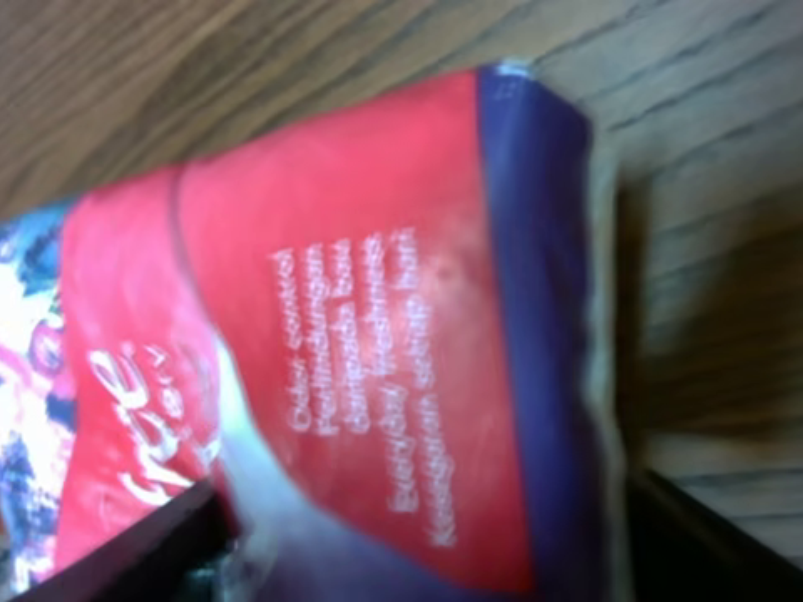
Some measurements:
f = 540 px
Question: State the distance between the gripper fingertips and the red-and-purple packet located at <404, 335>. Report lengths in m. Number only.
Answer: 0.042

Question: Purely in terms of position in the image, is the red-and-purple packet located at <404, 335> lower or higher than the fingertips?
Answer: higher

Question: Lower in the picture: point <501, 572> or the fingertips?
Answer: point <501, 572>

